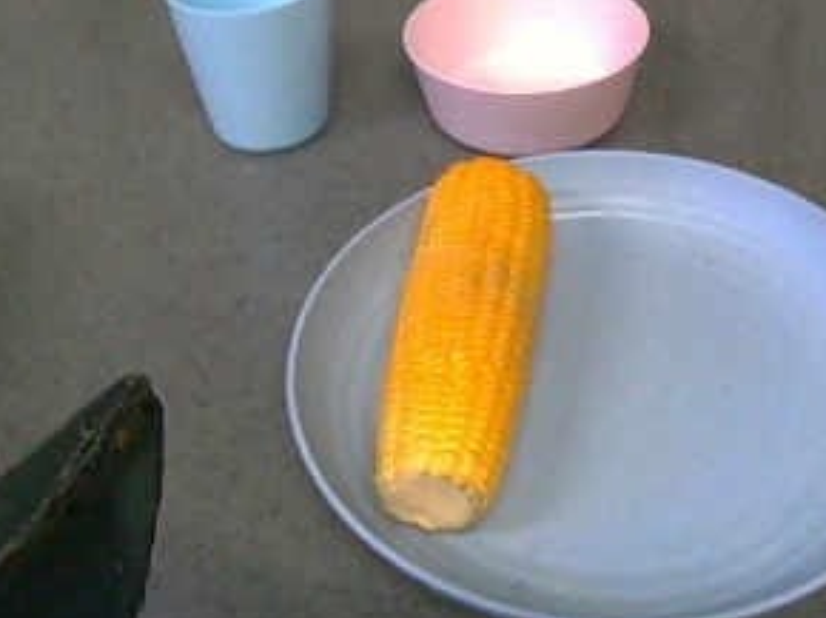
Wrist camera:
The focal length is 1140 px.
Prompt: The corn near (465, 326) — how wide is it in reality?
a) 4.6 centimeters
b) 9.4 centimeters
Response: a)

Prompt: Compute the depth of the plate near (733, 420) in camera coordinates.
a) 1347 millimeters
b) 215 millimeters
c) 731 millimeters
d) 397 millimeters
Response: d)

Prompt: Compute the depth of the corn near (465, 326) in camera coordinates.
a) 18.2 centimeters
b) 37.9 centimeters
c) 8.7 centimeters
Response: b)

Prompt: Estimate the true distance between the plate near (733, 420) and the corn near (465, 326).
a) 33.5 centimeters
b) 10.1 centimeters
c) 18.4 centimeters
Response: b)

